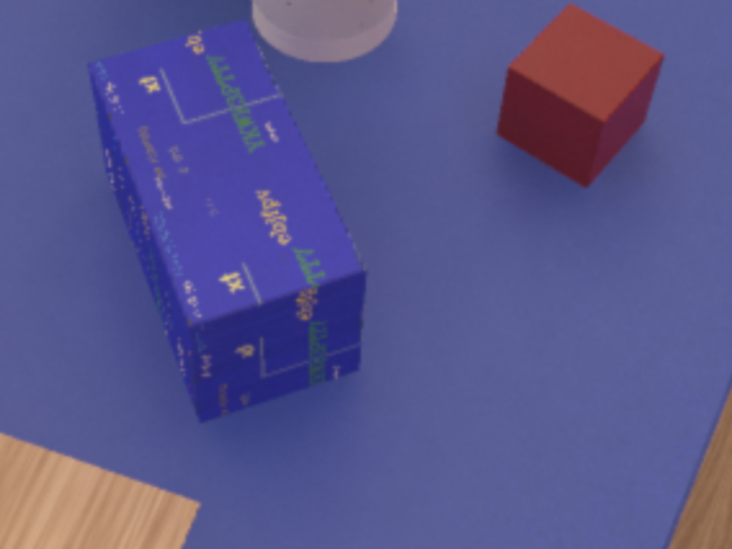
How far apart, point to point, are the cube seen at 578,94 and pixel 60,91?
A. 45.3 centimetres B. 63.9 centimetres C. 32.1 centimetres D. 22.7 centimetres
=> D.
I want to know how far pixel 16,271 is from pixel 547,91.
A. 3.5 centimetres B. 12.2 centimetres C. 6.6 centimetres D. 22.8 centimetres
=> D.
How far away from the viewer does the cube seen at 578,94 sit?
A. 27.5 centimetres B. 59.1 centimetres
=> B.
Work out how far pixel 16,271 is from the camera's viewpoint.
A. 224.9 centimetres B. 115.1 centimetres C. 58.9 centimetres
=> C.
